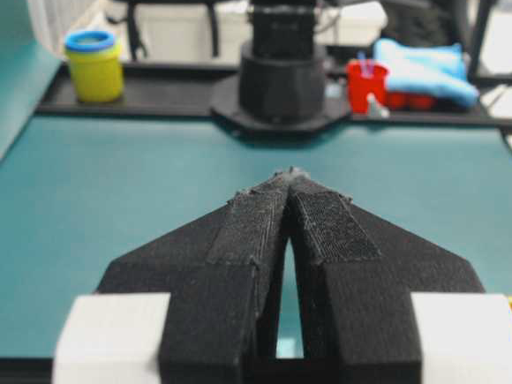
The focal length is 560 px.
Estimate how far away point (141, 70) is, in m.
1.011
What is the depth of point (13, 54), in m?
0.872
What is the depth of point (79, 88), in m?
0.903
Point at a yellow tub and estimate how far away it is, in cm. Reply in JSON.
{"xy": [94, 66], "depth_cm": 87.9}
